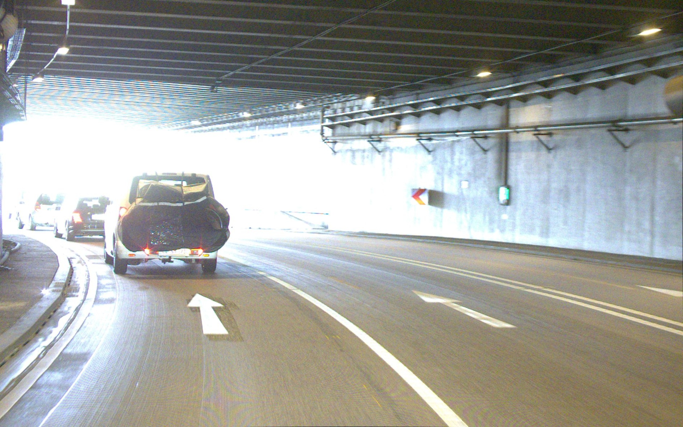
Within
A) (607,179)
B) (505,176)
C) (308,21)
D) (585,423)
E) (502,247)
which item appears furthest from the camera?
(505,176)

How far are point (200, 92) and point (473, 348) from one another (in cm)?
3475

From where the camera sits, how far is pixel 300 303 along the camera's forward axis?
16.5 metres

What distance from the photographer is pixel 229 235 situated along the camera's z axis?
2034 centimetres

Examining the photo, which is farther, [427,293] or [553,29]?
[553,29]

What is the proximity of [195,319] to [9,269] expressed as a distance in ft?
25.3

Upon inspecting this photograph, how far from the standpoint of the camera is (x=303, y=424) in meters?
8.07

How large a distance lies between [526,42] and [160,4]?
888 centimetres

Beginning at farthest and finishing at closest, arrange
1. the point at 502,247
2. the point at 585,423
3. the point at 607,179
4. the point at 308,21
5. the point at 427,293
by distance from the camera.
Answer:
1. the point at 502,247
2. the point at 607,179
3. the point at 308,21
4. the point at 427,293
5. the point at 585,423

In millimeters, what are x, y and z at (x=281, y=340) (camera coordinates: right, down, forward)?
(-593, 1342, 12542)

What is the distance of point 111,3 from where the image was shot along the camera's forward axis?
23.8 metres

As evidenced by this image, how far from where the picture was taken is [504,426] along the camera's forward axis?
800cm

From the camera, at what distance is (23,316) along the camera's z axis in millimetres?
13922

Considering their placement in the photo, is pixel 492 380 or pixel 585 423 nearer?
pixel 585 423

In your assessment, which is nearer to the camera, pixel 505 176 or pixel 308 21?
pixel 308 21

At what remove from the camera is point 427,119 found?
39.8 metres

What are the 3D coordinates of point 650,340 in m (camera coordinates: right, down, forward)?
(3.17, 1.32, 12.41)

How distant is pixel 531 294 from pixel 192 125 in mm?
47842

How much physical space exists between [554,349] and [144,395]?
4462mm

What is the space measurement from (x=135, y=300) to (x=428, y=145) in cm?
2372

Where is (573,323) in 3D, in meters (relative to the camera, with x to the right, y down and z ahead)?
(2.67, 1.30, 13.90)

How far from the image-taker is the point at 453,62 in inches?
1276

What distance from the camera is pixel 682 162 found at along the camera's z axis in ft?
82.4
